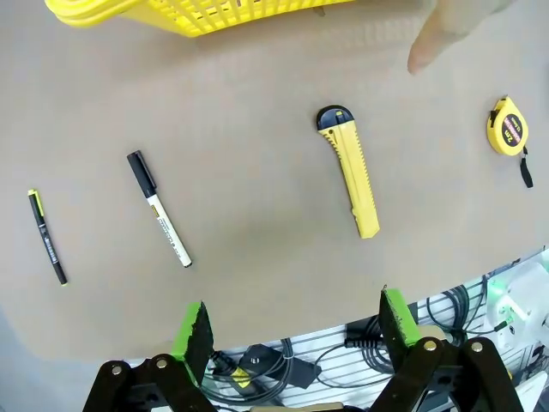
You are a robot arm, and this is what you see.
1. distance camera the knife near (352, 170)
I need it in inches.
Approximately 12.2 inches.
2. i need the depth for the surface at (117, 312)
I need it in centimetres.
That's 36.3 centimetres.
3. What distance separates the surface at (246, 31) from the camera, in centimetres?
Looks like 27.8 centimetres.
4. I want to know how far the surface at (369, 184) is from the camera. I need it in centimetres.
It's about 32.1 centimetres away.
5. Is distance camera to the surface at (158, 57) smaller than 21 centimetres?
No
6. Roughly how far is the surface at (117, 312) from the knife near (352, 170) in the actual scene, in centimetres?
Best guess: 34.2 centimetres.
